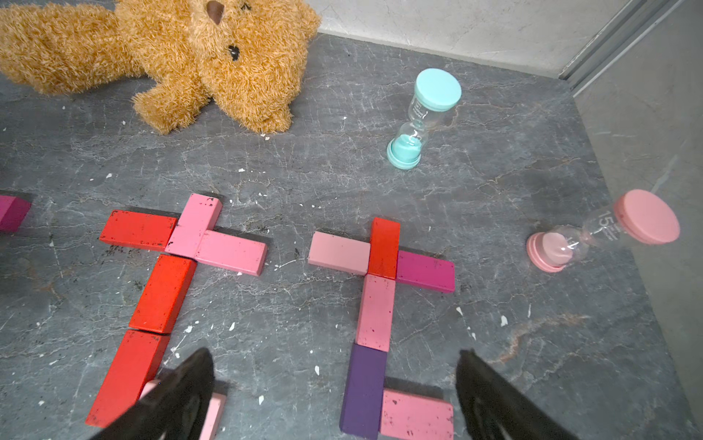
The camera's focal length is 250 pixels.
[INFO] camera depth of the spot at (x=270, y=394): 21 centimeters
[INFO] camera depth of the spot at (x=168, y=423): 7 centimeters
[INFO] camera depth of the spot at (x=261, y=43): 24 centimeters
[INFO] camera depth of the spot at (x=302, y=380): 22 centimeters
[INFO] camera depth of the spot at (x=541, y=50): 42 centimeters
